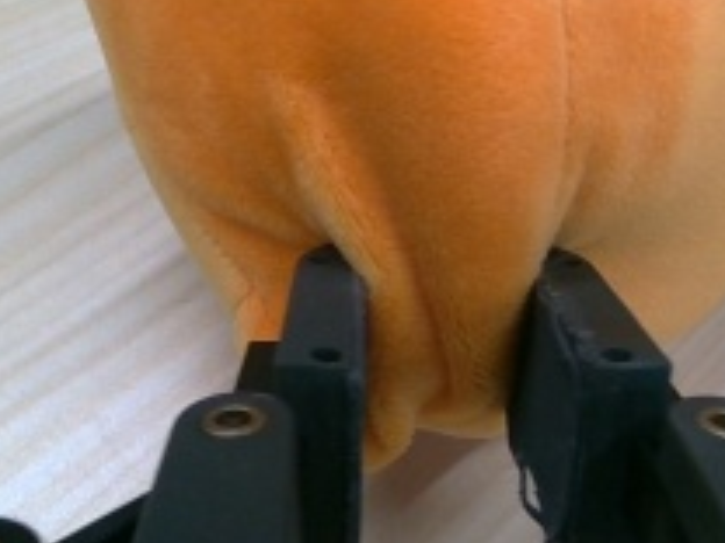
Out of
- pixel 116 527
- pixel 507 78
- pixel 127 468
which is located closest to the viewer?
pixel 116 527

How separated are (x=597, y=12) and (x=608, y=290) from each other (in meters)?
0.035

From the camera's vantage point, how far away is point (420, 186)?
83mm

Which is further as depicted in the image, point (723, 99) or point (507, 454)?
point (507, 454)

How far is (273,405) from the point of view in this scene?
0.239 feet

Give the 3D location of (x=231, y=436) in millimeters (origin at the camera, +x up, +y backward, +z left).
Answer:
(-15, -69, 12)

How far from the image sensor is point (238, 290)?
112mm

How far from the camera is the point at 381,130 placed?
0.091 meters

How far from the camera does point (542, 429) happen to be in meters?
0.085

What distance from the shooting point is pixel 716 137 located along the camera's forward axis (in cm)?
11.0

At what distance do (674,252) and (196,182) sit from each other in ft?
0.218

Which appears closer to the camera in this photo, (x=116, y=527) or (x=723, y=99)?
(x=116, y=527)

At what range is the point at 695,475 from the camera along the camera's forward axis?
64 mm

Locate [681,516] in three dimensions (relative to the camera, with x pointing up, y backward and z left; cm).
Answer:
(-2.2, -6.7, -2.9)

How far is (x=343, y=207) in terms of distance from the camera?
0.087 m

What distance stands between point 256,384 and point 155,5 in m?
0.049

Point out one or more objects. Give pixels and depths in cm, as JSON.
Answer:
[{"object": "orange plush", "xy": [472, 74], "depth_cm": 9.0}]

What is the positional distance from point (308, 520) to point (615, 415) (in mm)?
33
